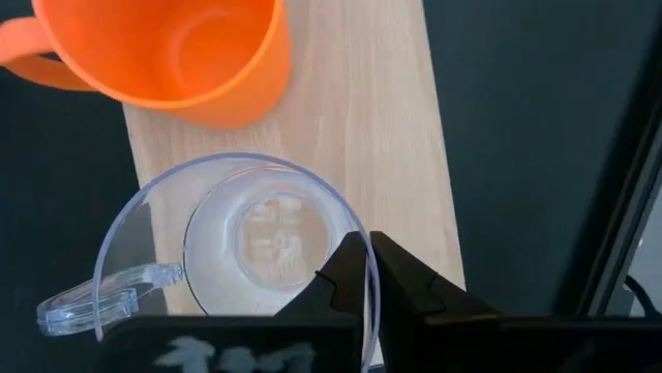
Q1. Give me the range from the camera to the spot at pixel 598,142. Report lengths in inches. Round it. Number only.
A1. 11

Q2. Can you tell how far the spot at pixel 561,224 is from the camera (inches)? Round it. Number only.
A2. 11

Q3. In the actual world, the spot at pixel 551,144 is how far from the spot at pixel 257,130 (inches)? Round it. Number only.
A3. 9

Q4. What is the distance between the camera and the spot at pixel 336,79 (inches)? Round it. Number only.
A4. 9

